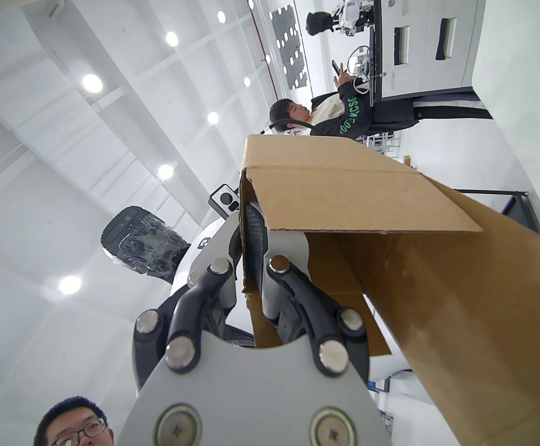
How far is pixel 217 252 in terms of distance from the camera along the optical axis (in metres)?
0.099

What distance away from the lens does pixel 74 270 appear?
2.390 metres

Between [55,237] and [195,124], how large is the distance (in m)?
2.718

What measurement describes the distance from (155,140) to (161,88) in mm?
869

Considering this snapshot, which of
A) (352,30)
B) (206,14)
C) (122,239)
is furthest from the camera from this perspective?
(206,14)

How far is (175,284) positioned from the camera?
0.435 meters

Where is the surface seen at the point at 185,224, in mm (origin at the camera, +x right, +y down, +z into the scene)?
(-1280, 126, 3506)

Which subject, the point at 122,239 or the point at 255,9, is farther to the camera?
the point at 255,9

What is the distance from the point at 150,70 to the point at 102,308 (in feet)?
11.558

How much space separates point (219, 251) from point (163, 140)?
11.875 ft

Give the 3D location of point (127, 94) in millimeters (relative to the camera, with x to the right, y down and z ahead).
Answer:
(-1874, -1747, 2797)

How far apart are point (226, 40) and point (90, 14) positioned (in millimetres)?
2914

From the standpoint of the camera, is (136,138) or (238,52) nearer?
(136,138)

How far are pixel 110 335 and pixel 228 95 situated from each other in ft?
16.070

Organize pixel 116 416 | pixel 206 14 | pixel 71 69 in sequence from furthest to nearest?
pixel 206 14
pixel 116 416
pixel 71 69

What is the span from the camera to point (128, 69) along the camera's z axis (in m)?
2.693

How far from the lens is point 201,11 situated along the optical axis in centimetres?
380.3

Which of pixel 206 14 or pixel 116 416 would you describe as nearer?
pixel 116 416

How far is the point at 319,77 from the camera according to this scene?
17.710 ft

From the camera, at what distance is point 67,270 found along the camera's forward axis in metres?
2.342

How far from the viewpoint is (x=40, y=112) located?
195.8 centimetres

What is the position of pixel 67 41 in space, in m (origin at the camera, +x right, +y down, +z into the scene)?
(-2.425, -2.231, 2.296)

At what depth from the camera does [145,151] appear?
120.55 inches
